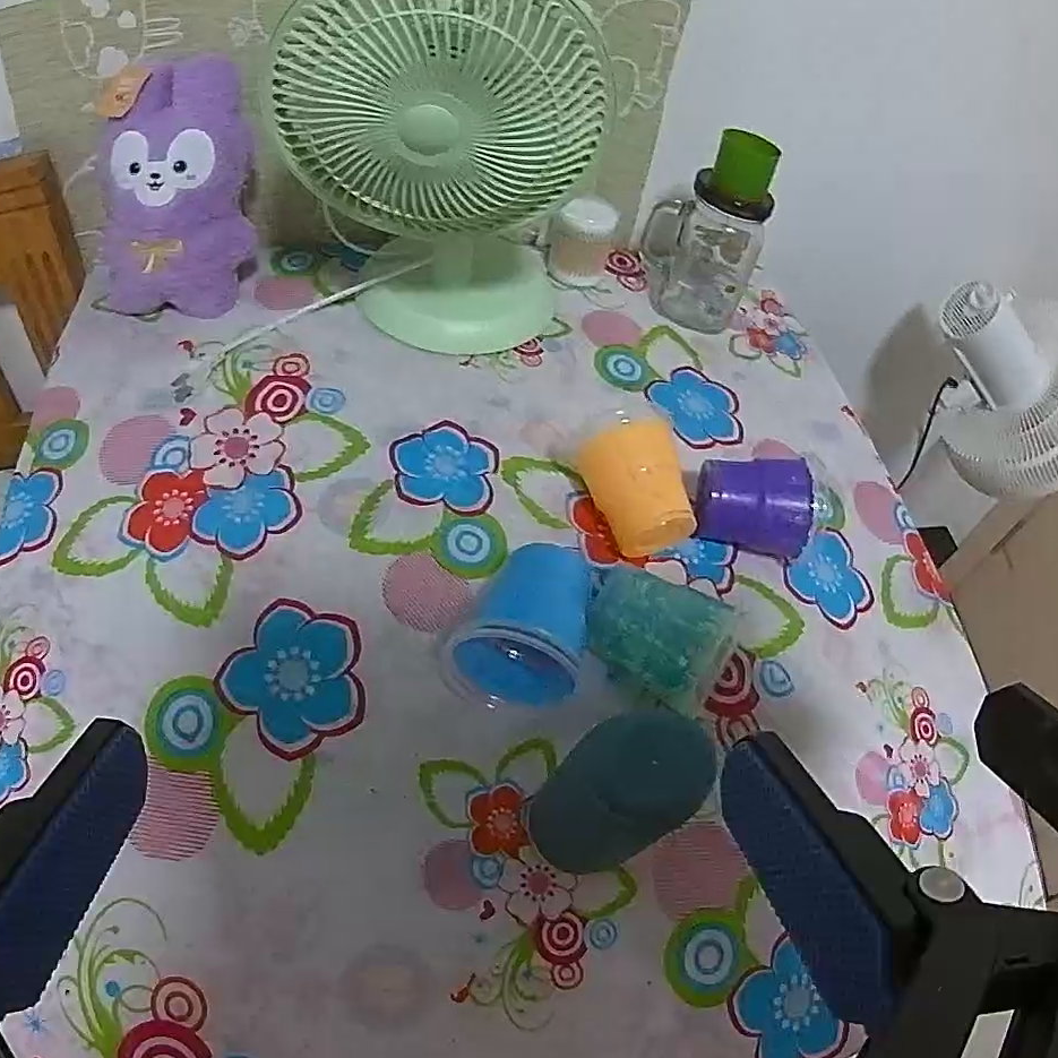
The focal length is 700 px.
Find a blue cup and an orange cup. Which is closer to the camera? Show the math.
Blue cup: at (519, 603), depth ≈ 35.6 cm
Orange cup: at (626, 459), depth ≈ 42.6 cm
Comparison: 35.6 < 42.6
Closer to the camera: blue cup
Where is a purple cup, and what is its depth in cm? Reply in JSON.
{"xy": [751, 506], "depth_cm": 42.2}
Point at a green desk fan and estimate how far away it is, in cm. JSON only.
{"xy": [437, 82], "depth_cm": 33.3}
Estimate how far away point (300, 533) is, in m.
0.451
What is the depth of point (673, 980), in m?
0.299
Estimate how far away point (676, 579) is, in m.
0.446
